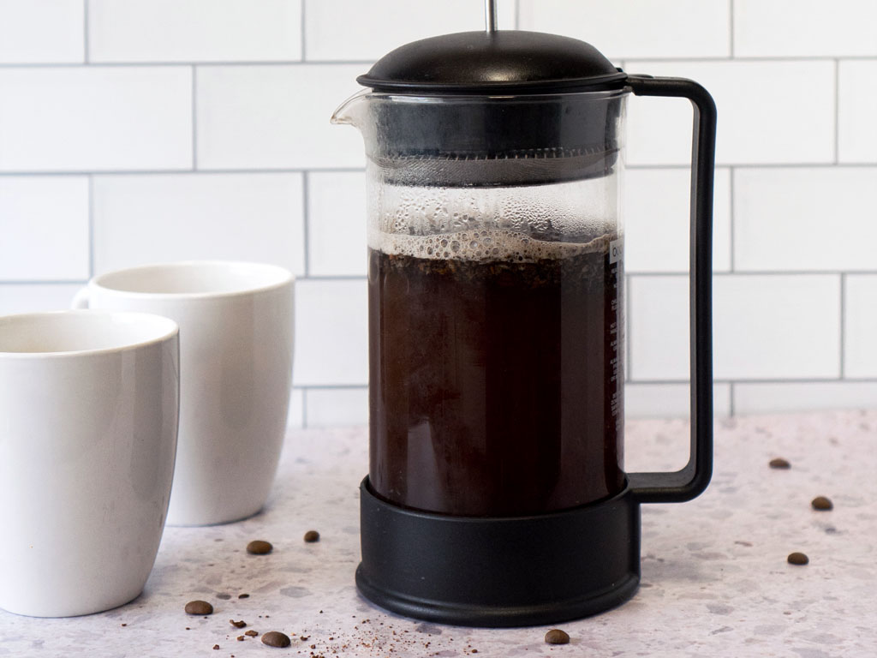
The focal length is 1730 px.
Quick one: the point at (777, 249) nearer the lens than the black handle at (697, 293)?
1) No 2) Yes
1) No
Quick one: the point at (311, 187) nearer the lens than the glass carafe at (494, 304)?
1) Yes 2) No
2) No
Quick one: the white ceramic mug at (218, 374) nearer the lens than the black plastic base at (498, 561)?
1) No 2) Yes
1) No
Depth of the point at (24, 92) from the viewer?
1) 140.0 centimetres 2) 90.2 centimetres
2) 90.2 centimetres
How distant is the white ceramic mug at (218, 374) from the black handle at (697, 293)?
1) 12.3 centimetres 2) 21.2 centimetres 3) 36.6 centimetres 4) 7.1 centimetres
2) 21.2 centimetres
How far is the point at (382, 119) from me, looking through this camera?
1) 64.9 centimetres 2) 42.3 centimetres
1) 64.9 centimetres
